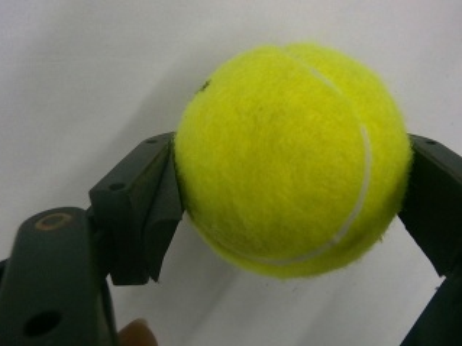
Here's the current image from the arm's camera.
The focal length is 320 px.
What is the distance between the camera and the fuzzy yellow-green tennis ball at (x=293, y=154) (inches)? 2.4 in.
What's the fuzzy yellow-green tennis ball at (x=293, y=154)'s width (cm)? 5.7 cm.
